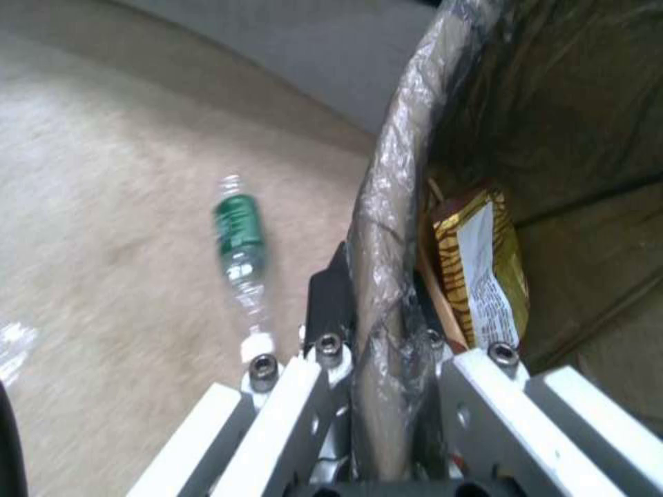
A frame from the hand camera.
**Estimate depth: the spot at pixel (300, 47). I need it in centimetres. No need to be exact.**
52 cm

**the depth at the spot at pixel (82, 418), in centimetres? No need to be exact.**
35 cm

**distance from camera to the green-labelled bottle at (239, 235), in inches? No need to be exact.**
17 in

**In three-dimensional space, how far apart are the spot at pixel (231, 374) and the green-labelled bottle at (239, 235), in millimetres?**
127 mm

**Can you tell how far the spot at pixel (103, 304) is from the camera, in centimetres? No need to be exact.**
40 cm

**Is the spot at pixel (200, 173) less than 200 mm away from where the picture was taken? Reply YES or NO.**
NO

